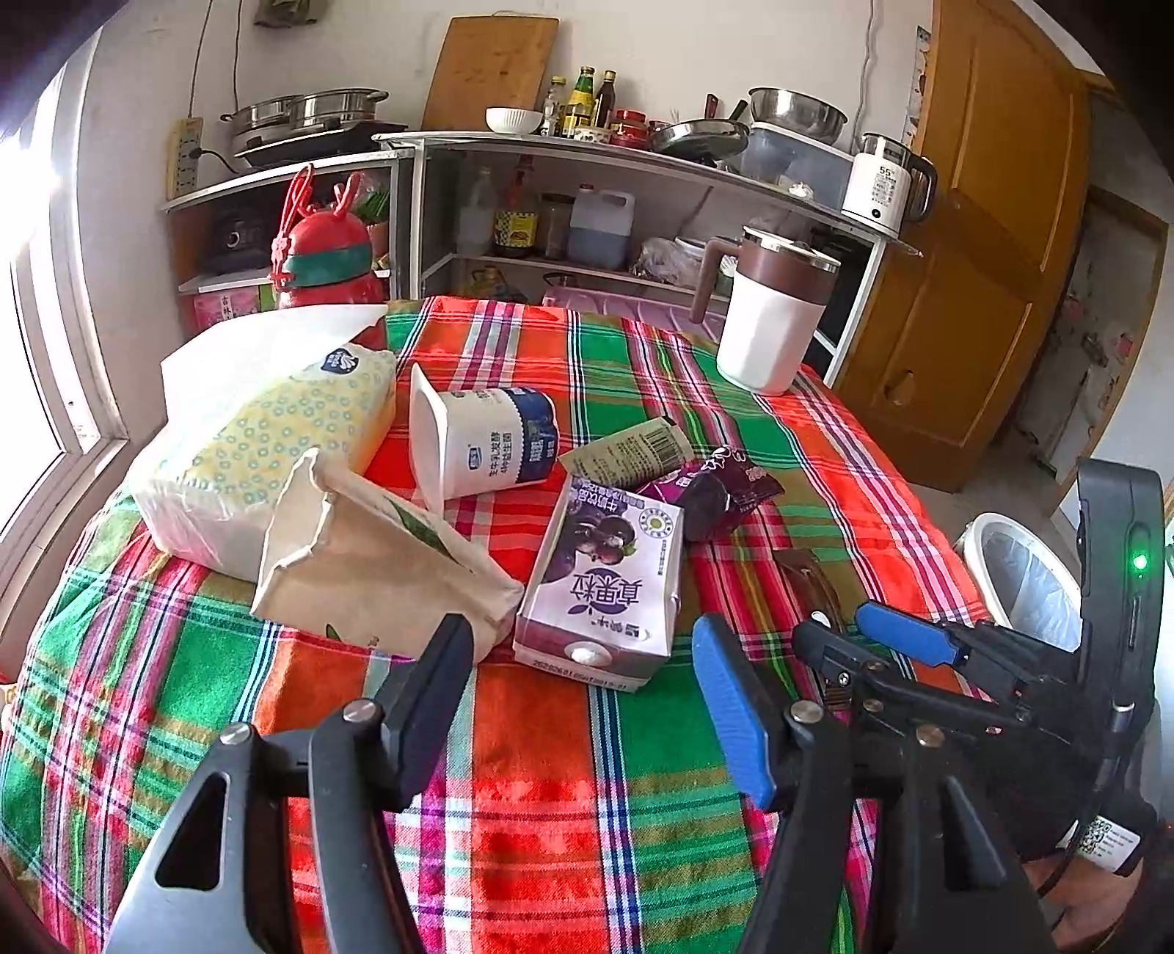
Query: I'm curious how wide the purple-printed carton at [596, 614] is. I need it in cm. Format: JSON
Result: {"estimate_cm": 5.0}
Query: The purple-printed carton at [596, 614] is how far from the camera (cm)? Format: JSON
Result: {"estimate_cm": 14.0}
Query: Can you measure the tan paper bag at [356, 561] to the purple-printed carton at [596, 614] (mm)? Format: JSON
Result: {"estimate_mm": 79}
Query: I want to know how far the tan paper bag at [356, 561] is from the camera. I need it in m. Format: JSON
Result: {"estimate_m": 0.133}
